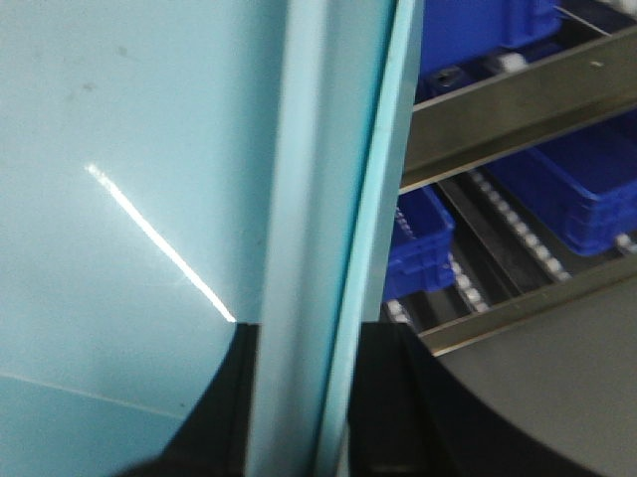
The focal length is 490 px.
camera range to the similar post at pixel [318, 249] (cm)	8.4
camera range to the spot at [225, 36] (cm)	18.0
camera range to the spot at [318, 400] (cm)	8.7
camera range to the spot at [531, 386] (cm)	107.2
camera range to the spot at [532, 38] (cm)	44.1
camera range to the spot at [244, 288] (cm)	19.6
